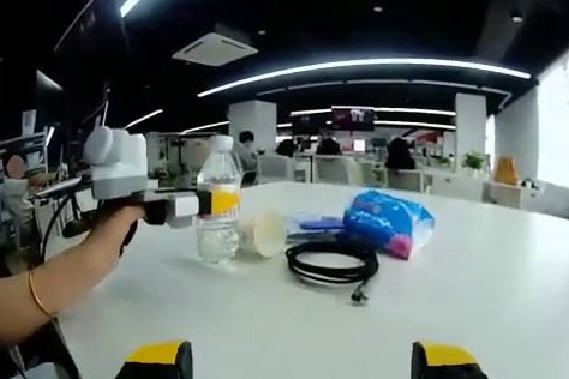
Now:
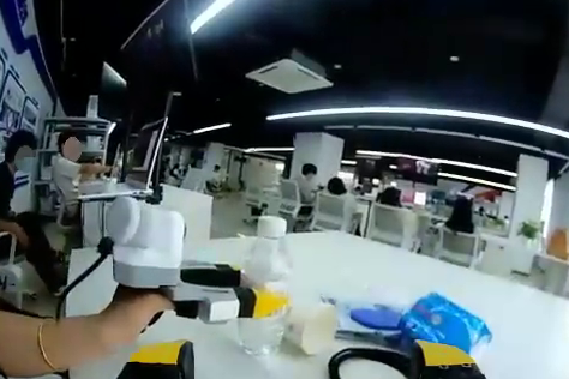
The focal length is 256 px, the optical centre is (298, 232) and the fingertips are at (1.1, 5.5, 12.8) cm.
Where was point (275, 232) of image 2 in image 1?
[223, 147]
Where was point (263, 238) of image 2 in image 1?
[213, 153]
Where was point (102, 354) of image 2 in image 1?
[90, 283]
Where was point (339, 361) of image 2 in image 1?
[295, 253]
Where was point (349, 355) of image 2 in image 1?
[305, 249]
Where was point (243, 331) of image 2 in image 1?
[201, 246]
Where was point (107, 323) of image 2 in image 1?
[90, 246]
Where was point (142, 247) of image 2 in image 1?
[116, 160]
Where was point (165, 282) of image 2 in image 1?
[136, 188]
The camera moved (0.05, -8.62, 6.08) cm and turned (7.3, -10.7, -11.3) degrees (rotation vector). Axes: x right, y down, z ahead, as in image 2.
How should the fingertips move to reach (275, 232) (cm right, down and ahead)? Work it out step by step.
Match in image 1: (223, 147)
Lens distortion: too large to triangulate
Depth by eye ≈ 28.2 cm
Right of the camera = (x − centre x) × depth ÷ focal length = (275 − 298) × 28.2 ÷ 256 = -2.5 cm
Down from the camera = (y − centre y) × depth ÷ focal length = (232 − 232) × 28.2 ÷ 256 = 0.0 cm
Offset = (right, down, depth) − fingertips = (-2.5, 0.0, 28.2) − (1.1, 5.5, 12.8) = (-3.6, -5.5, 15.4) cm
Would closing now pinch that exact spot? no
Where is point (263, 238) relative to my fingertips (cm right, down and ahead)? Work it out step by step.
Match in image 1: (213, 153)
Lens distortion: too large to triangulate
Depth by eye ≈ 28.6 cm
Right of the camera = (x − centre x) × depth ÷ focal length = (263 − 298) × 28.6 ÷ 256 = -3.9 cm
Down from the camera = (y − centre y) × depth ÷ focal length = (238 − 232) × 28.6 ÷ 256 = 0.7 cm
Offset = (right, down, depth) − fingertips = (-3.9, 0.7, 28.6) − (1.1, 5.5, 12.8) = (-5.0, -4.8, 15.8) cm
Would closing now pinch that exact spot? no
